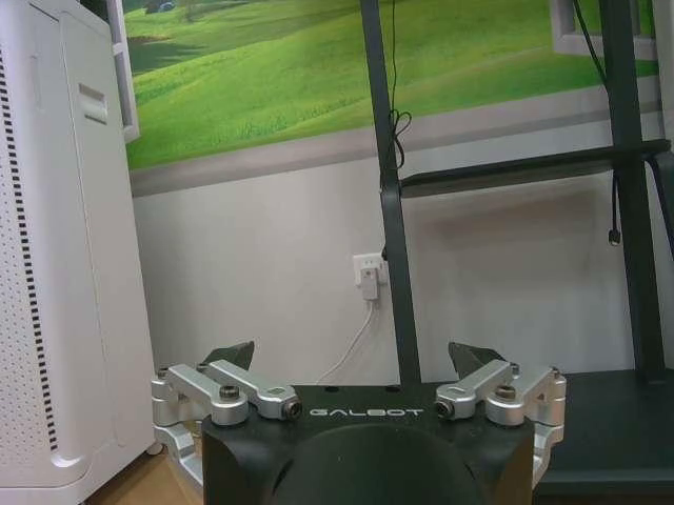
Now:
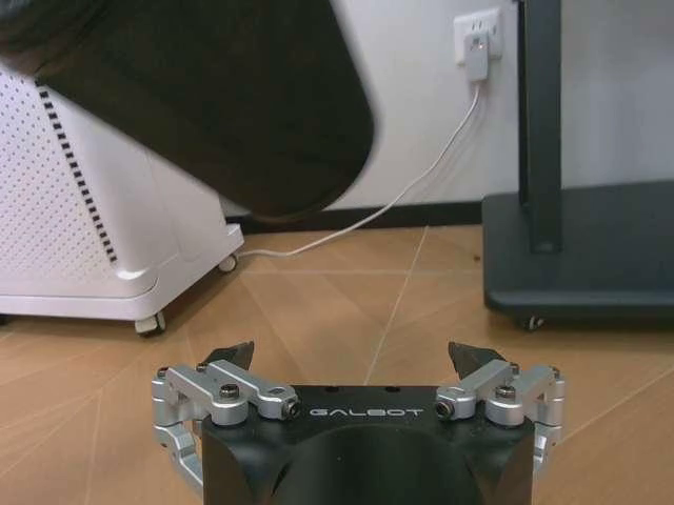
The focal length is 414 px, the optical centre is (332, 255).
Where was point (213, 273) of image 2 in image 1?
[141, 457]
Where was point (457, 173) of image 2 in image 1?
[361, 365]
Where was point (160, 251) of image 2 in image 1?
[98, 438]
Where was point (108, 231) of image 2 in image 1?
[55, 417]
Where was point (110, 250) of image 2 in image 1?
[53, 438]
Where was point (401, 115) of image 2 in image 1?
[316, 318]
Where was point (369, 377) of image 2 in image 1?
out of view
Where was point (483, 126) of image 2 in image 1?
[378, 331]
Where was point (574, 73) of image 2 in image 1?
[437, 298]
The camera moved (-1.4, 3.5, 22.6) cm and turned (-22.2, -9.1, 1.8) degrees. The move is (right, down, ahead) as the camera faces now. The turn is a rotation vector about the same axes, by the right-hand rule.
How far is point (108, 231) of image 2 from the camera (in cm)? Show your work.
In image 1: (55, 417)
Lens distortion: small
With the camera's turn undone = (55, 417) rotated by (22.2, 9.1, -1.8) degrees = (159, 249)
Shift in x = 159 - 108 = 51 px
Pixels from centre = 159 - 332 = -173 px
Depth = (focal length × move right - pixels from centre × move ahead) / shift = (414 × (-1.4) - (-173) × 22.6) / 51 = (-579.6 - (-3909.8)) / 51 = 3330.2 / 51 = 65.3 cm
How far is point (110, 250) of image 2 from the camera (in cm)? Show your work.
In image 1: (53, 438)
Lens distortion: small
With the camera's turn undone = (53, 438) rotated by (22.2, 9.1, -1.8) degrees = (161, 266)
Shift in x = 161 - 110 = 51 px
Pixels from centre = 161 - 332 = -171 px
Depth = (focal length × move right - pixels from centre × move ahead) / shift = (414 × (-1.4) - (-171) × 22.6) / 51 = (-579.6 - (-3864.6)) / 51 = 3285 / 51 = 64.4 cm
